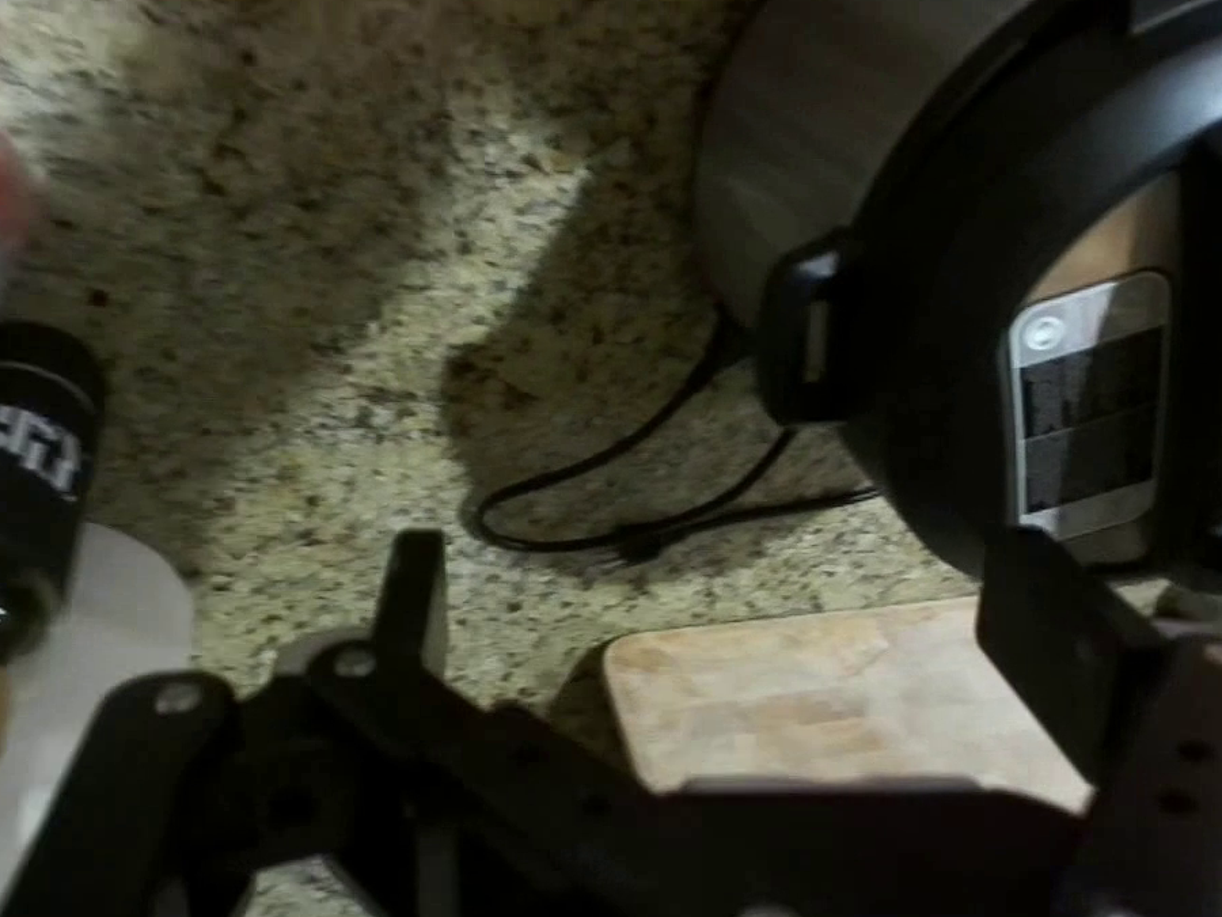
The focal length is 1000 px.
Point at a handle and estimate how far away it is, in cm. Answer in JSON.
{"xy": [803, 398], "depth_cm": 35.2}
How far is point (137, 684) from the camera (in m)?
0.11
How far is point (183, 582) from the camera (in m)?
0.56
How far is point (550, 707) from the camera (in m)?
0.69
